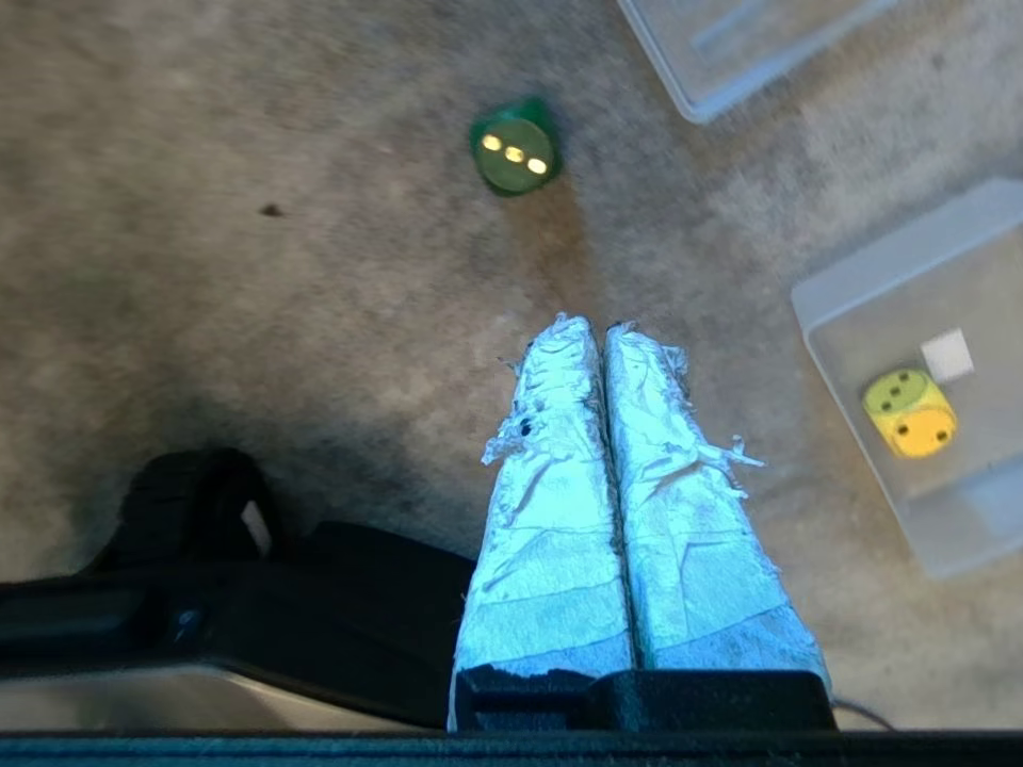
Q1. More than 12 cm wide: is that true of the yellow die located at <908, 408>?
A1. No

Q2. how far between the yellow die located at <908, 408> and the green die located at <516, 152>
A2. 33.1 cm

Q3. What distance separates the yellow die located at <908, 408> from the camera?
A3. 49.2 cm

